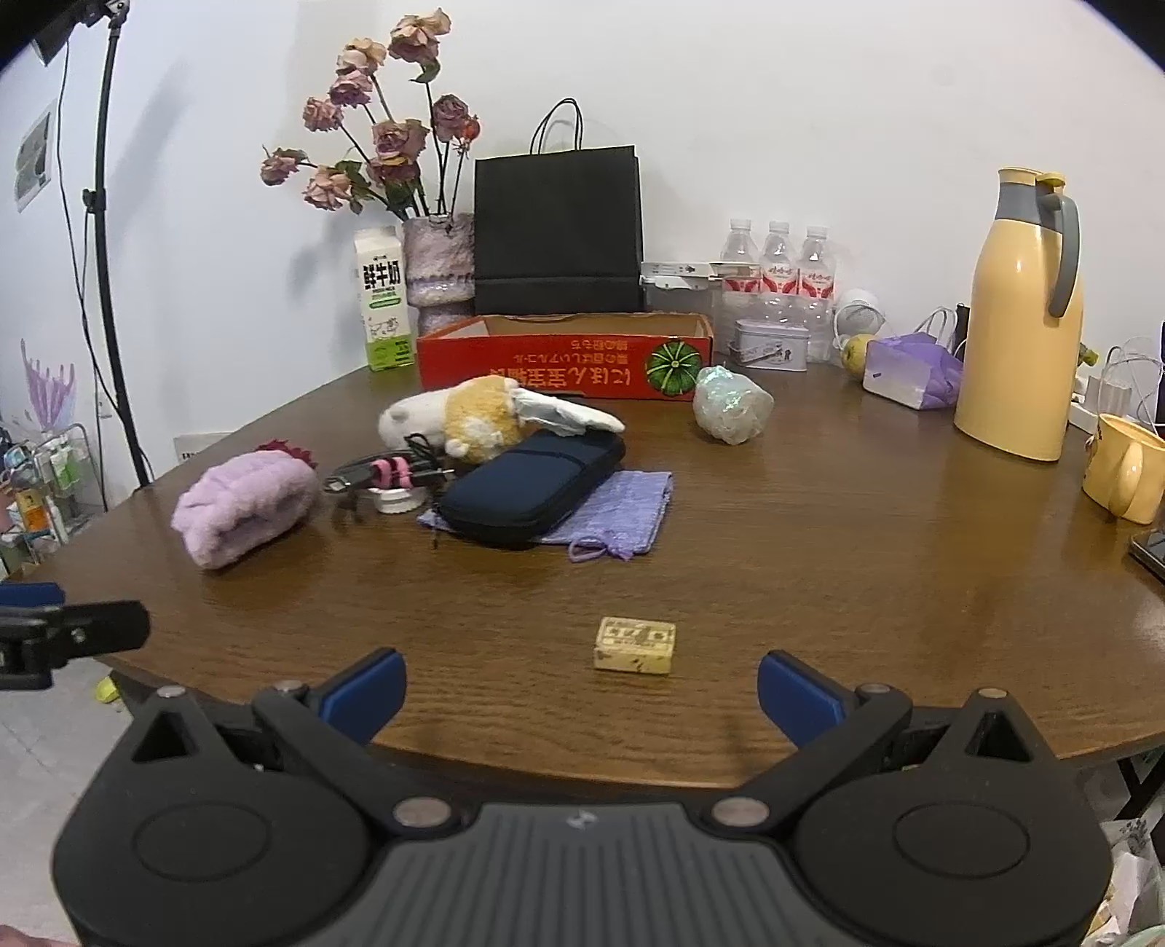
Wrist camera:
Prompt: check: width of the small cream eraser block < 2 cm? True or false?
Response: false

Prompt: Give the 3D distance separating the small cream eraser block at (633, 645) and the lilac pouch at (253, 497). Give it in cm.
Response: 23.6

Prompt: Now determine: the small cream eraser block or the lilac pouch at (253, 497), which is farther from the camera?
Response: lilac pouch

